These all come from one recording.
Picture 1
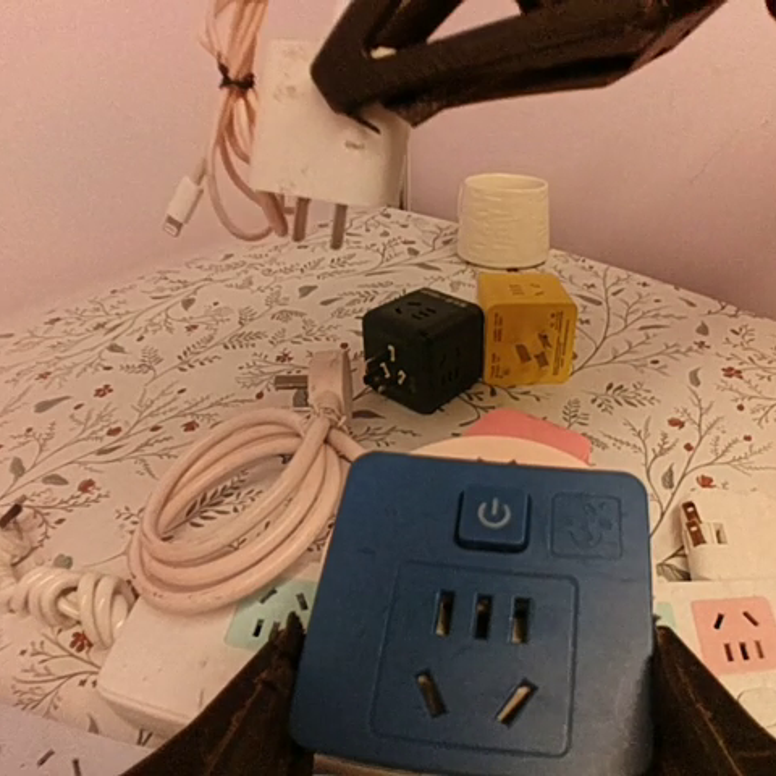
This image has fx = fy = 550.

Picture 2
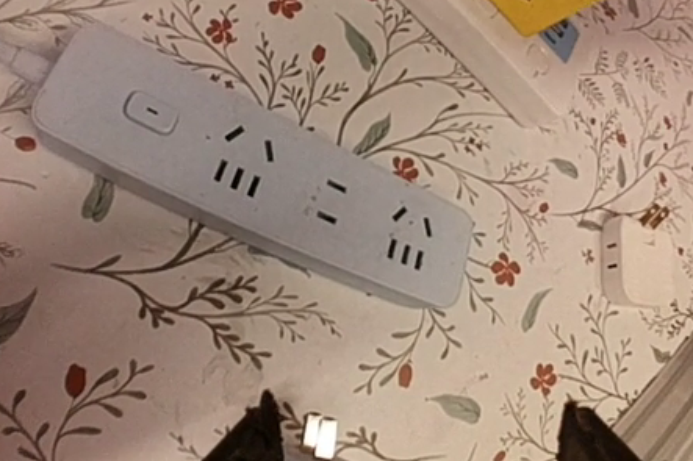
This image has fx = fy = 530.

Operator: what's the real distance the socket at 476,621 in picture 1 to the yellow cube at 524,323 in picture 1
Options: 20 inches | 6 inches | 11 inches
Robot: 11 inches
